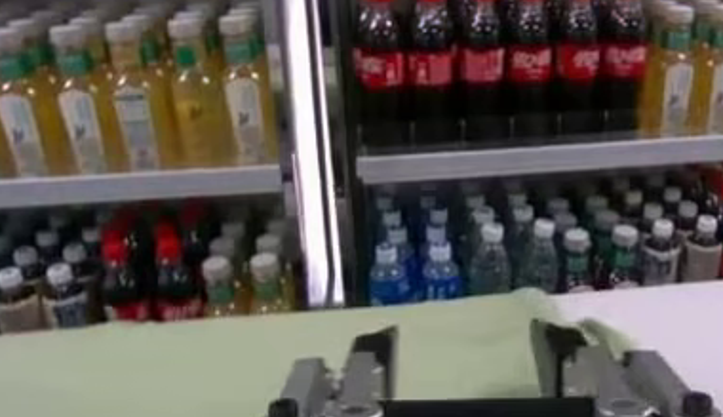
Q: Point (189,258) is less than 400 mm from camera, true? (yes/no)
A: no
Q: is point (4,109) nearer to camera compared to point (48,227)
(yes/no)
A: yes
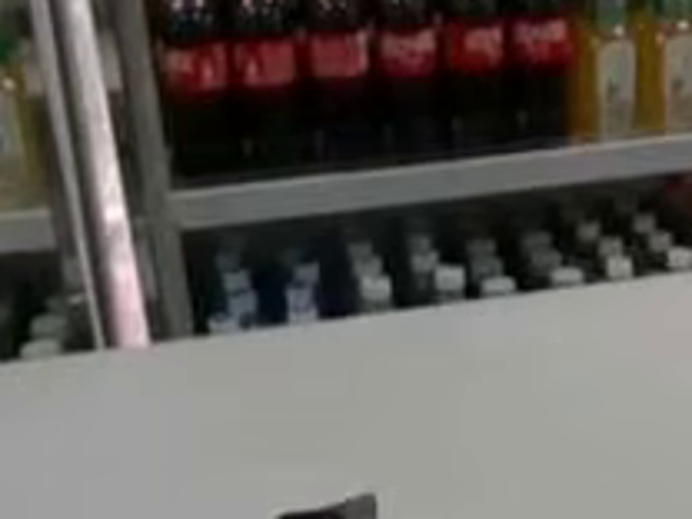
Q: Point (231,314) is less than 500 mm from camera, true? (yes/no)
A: no
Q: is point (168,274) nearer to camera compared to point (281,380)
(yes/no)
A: no
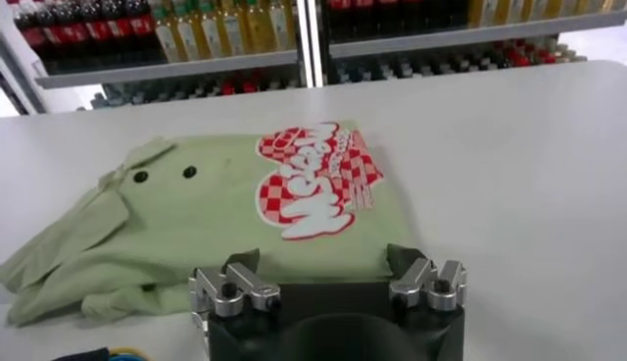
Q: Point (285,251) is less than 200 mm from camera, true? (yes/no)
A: no
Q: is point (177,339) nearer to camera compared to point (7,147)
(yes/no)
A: yes
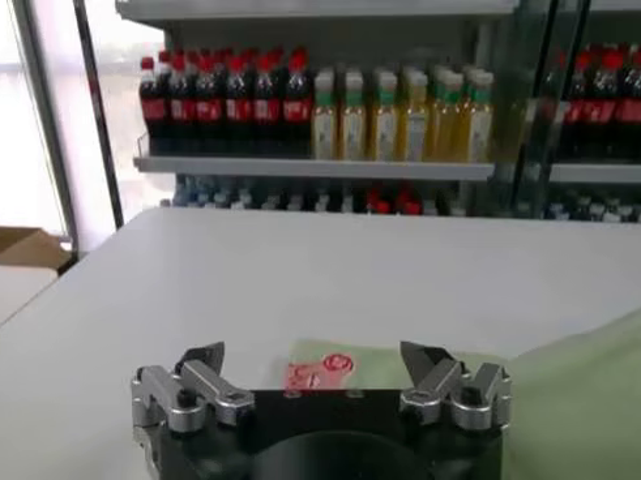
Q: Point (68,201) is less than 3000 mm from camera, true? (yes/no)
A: yes
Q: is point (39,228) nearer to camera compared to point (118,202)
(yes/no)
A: no
